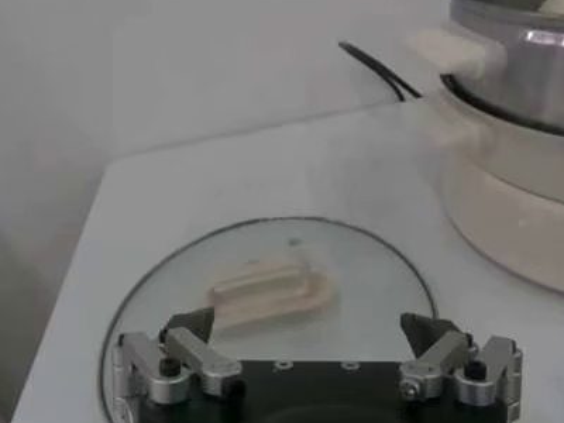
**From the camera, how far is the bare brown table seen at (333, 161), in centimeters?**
no bare brown table in view

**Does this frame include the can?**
nope

